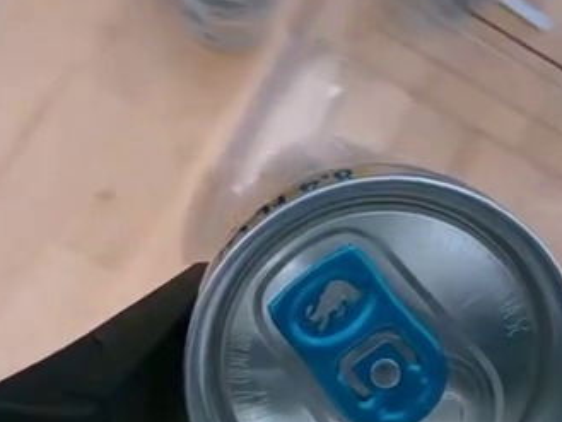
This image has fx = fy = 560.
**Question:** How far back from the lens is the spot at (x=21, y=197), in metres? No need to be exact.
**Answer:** 0.33 m

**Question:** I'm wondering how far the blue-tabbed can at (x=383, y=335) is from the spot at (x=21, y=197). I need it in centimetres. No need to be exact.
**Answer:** 30 cm

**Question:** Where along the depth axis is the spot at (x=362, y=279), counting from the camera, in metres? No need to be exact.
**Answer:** 0.08 m

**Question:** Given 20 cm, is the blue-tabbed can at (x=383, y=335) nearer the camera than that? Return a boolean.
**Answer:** True

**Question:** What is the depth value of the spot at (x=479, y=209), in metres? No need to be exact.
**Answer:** 0.08 m

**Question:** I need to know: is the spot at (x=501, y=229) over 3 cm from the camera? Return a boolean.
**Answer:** True

